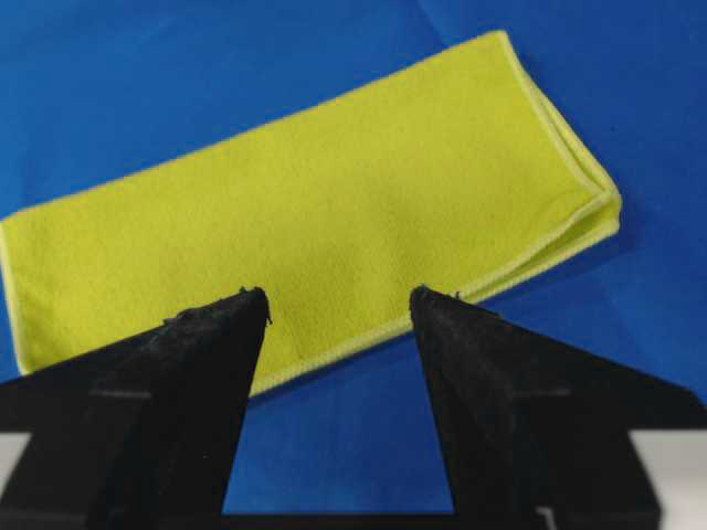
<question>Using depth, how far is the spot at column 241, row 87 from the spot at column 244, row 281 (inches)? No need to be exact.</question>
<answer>about 6 in</answer>
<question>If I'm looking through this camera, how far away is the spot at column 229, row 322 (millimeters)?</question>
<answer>about 122 mm</answer>
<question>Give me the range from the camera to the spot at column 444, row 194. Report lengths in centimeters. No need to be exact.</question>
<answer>about 36 cm</answer>
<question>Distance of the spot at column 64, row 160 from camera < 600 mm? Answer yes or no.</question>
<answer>yes</answer>
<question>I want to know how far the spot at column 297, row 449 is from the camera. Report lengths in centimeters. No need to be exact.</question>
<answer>about 31 cm</answer>
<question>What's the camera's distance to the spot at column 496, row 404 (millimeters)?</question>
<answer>about 97 mm</answer>
